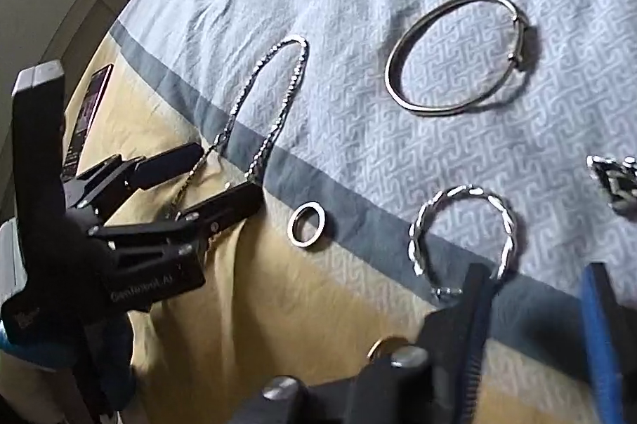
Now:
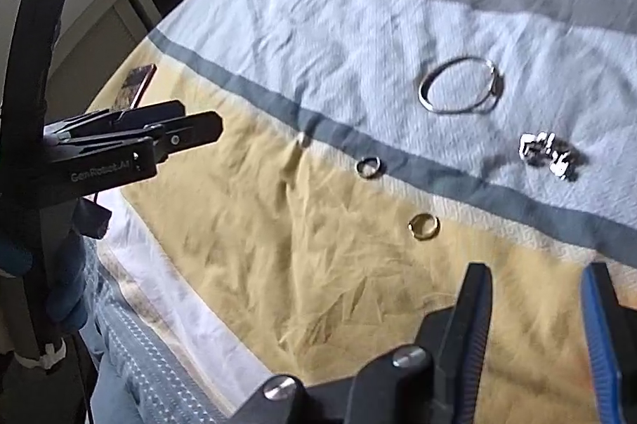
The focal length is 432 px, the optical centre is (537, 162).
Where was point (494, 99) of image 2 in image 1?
[522, 77]
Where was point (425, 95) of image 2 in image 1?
[397, 79]
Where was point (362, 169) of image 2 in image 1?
[300, 231]
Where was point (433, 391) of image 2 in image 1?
on the gripper
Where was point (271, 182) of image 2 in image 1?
hidden
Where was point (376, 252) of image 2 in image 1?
hidden
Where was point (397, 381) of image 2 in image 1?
on the gripper
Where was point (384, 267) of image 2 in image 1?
out of view
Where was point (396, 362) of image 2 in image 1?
on the gripper
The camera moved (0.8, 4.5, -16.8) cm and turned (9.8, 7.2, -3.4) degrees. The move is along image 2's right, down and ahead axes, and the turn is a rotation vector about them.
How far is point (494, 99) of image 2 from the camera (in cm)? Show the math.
Same point in image 1: (522, 77)
Lens distortion: small
Without the rotation = (522, 77) rotated by (-9.8, -7.2, 3.4) degrees = (471, 149)
Parallax in y = 149 - 99 = 50 px
Pixels from centre = 149 - 162 = -13 px
Depth = (focal length * move down - pixels from centre * move ahead) / parallax = (432 * 4.5 - (-13) * (-16.8)) / 50 = (1944 - 218.4) / 50 = 1725.6 / 50 = 34.5 cm
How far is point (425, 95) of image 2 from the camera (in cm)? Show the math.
Same point in image 1: (397, 79)
Lens distortion: too large to triangulate
Depth by eye: about 35.0 cm
